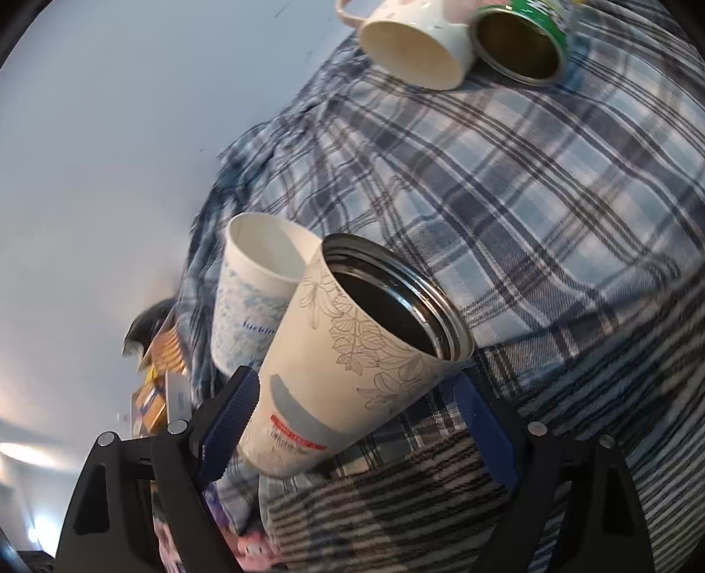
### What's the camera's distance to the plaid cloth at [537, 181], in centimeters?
Roughly 11.3 cm.

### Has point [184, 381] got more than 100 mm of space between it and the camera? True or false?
True

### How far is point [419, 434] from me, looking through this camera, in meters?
Its depth is about 0.132 m.

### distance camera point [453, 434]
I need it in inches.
Depth: 4.6 in.

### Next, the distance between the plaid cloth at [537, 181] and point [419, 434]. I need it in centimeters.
Estimated: 14.7 cm.

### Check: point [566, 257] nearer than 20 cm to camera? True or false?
True

